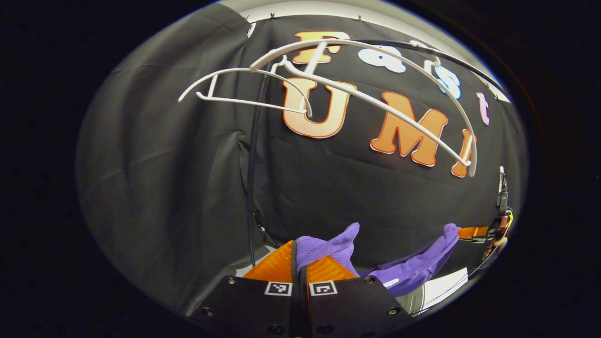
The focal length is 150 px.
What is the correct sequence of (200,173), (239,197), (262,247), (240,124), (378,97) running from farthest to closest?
(262,247) > (239,197) > (240,124) > (200,173) > (378,97)

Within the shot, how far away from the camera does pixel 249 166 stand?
1.352ft

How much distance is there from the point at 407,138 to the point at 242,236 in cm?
115.3

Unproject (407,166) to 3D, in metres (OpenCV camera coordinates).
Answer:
(0.432, -0.015, 0.499)

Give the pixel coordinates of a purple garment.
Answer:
(409, 268)

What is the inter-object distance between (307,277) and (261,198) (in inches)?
35.63

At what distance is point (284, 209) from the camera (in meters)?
0.895

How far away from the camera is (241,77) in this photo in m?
0.633

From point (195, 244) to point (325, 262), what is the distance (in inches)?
31.43

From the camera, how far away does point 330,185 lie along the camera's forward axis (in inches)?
27.38

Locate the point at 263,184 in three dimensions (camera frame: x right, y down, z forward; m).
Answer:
(-0.225, 0.108, 0.895)

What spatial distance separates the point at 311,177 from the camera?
2.392 feet

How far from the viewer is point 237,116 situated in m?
0.705

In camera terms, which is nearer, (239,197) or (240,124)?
(240,124)

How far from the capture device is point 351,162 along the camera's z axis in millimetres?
612

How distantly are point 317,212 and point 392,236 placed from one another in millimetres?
446

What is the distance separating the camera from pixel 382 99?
1.501 feet

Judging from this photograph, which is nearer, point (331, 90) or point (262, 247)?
point (331, 90)
